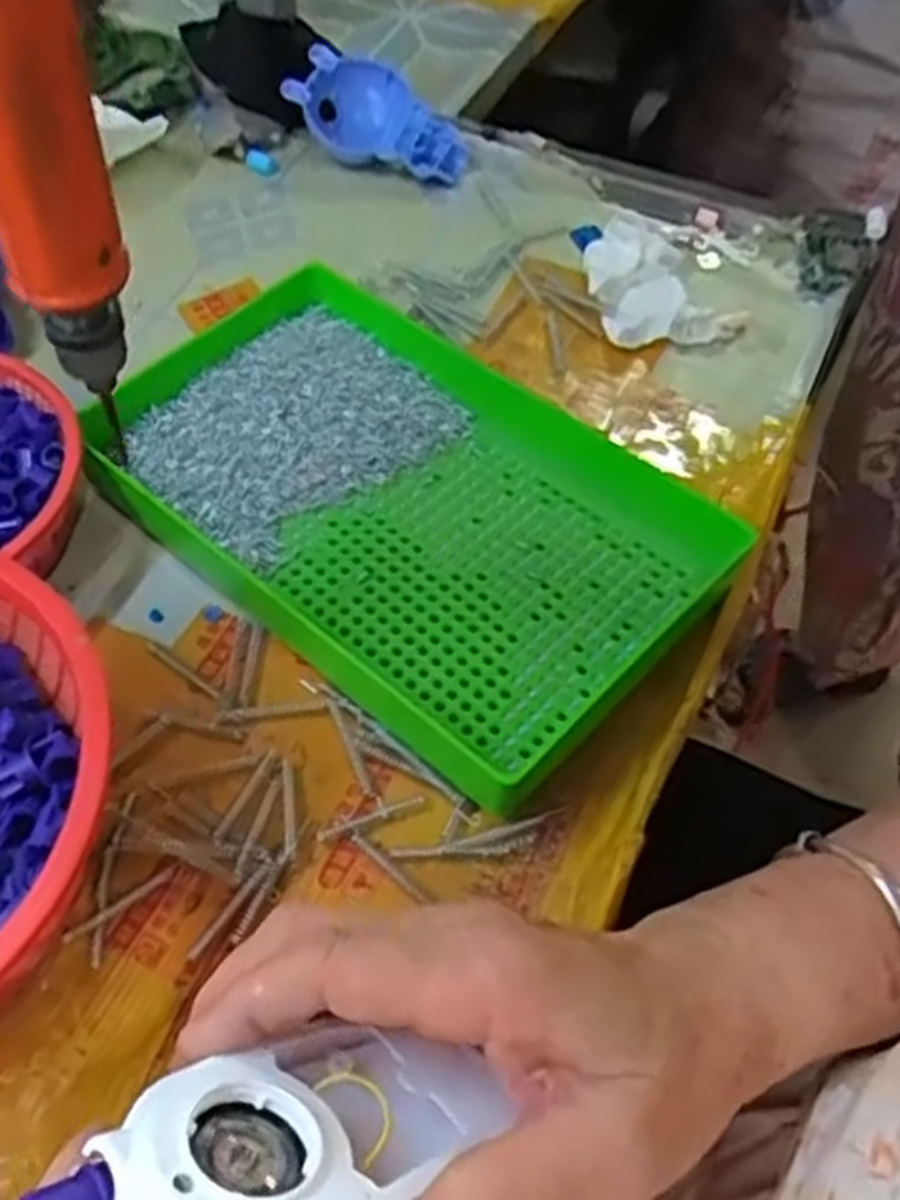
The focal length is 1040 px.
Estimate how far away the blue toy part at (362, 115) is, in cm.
58.0
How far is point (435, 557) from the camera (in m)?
0.412
